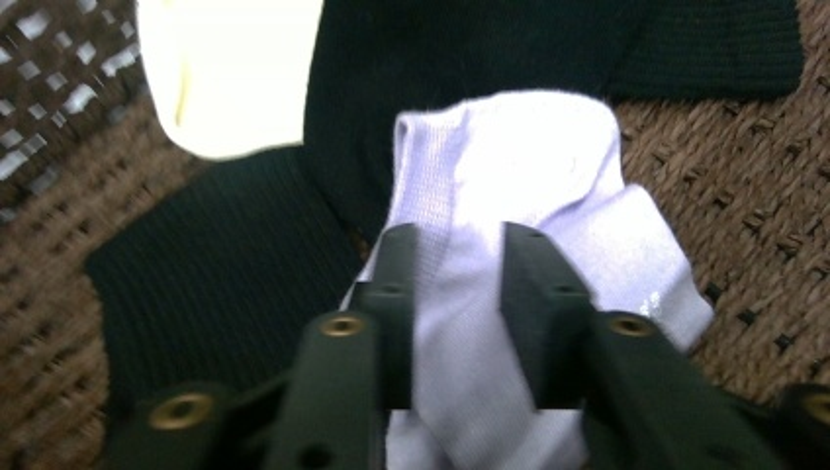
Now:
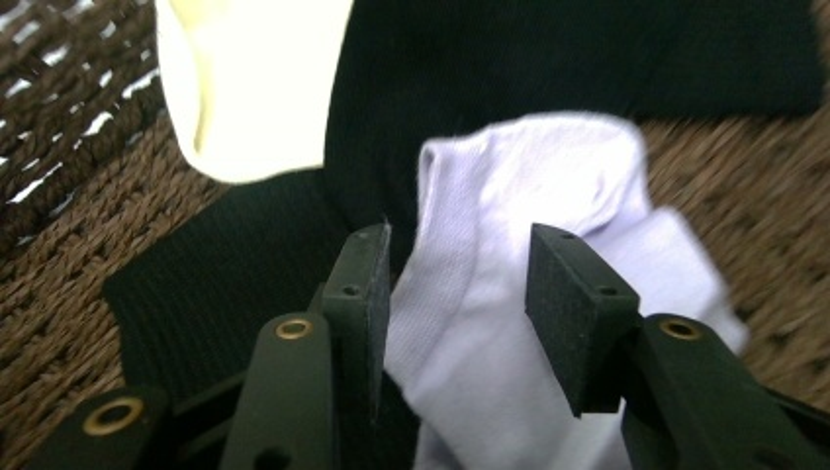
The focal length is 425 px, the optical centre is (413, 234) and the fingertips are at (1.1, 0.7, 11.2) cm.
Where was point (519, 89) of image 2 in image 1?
[495, 65]
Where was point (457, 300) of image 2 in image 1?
[431, 272]
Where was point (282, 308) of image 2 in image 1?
[263, 283]
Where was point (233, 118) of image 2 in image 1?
[214, 94]
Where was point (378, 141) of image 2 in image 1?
[356, 118]
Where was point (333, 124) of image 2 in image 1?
[312, 100]
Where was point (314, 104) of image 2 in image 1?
[294, 81]
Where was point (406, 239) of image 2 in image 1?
[380, 211]
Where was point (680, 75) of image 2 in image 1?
[657, 57]
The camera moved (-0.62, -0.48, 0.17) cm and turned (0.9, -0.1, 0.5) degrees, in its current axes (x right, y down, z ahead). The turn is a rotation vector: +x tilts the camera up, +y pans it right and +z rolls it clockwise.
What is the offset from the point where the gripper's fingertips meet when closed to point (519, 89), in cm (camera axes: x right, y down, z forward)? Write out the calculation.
Same point in image 1: (495, 65)
Lens distortion: small
With the camera's turn undone = (495, 65) rotated by (-0.9, 0.1, -0.5) degrees = (494, 72)
Disparity in x = 494 - 519 = -25 px
Pixels from centre = 494 - 413 = 81 px
Depth = (focal length × move right - pixels from centre × move ahead) / disparity = (425 × (-0.62) - 81 × 0.17) / (-25) = (-263.5 - 13.77) / (-25) = -277.27 / (-25) = 11.1 cm
Right of the camera = (x - centre x) × depth / focal length = (519 - 413) × 11.1 / 425 = 2.8 cm
Down from the camera = (y - centre y) × depth / focal length = (89 - 234) × 11.1 / 425 = -3.8 cm
Offset = (right, down, depth) - fingertips = (2.8, -3.8, 11.1) - (1.1, 0.7, 11.2) = (1.7, -4.5, -0.1) cm
If I closed now, would that point be between the fingertips? no
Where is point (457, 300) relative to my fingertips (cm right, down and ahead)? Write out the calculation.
Same point in image 1: (431, 272)
Lens distortion: small
With the camera's turn undone = (431, 272) rotated by (-0.9, 0.1, -0.5) degrees = (432, 279)
Disparity in x = 432 - 457 = -25 px
Pixels from centre = 432 - 413 = 19 px
Depth = (focal length × move right - pixels from centre × move ahead) / disparity = (425 × (-0.62) - 19 × 0.17) / (-25) = (-263.5 - 3.23) / (-25) = -266.73 / (-25) = 10.7 cm
Right of the camera = (x - centre x) × depth / focal length = (457 - 413) × 10.7 / 425 = 1.1 cm
Down from the camera = (y - centre y) × depth / focal length = (300 - 234) × 10.7 / 425 = 1.7 cm
Offset = (right, down, depth) - fingertips = (1.1, 1.7, 10.7) - (1.1, 0.7, 11.2) = (0.0, 1.0, -0.5) cm
If I closed now, would that point be between the fingertips? yes
